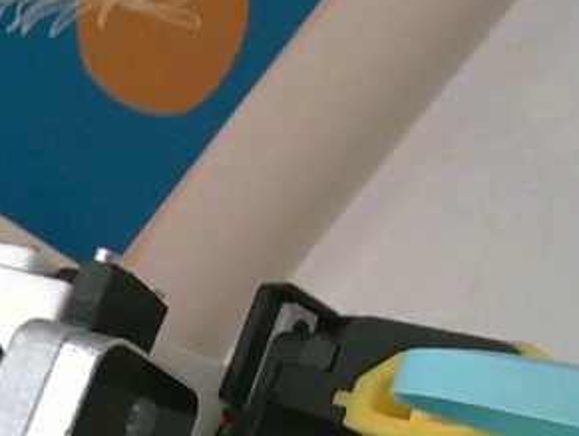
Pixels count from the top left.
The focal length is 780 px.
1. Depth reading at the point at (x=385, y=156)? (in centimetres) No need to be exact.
84 centimeters
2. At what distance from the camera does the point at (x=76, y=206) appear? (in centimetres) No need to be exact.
71 centimeters
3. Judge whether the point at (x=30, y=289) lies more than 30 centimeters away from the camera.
No
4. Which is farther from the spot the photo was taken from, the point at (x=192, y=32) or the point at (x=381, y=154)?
The point at (x=381, y=154)
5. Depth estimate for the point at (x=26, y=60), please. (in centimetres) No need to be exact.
65 centimeters
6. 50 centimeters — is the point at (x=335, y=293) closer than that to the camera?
No
